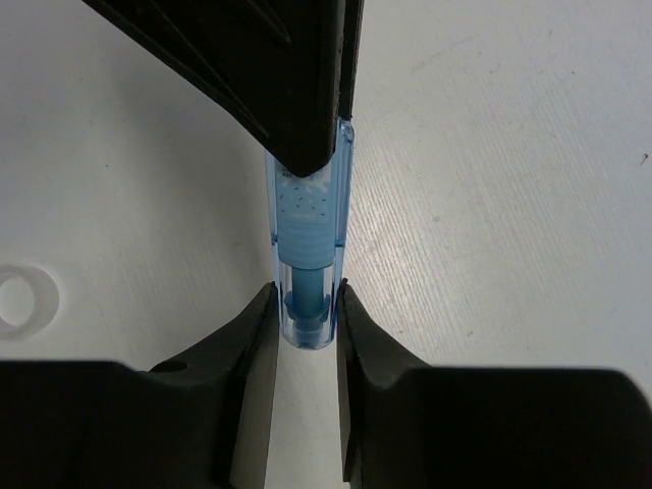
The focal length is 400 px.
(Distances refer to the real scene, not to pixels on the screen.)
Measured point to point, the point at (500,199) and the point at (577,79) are 0.118 metres apart.
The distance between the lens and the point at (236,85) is 0.094 metres.
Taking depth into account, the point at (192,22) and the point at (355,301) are 0.084 metres apart.
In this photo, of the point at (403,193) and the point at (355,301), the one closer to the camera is the point at (355,301).
